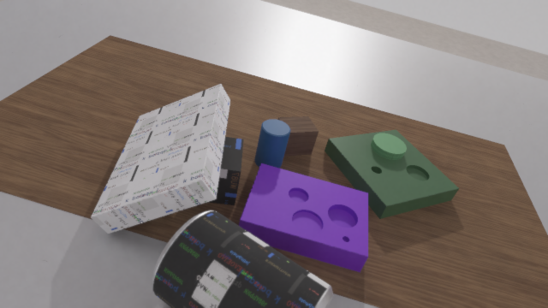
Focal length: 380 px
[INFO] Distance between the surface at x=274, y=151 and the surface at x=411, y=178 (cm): 16
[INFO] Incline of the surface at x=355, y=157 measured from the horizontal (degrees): 0
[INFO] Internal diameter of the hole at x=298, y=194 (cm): 2
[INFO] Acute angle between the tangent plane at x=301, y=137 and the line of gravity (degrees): 0
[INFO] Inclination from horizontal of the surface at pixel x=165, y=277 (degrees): 66
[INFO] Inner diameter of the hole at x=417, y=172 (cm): 3
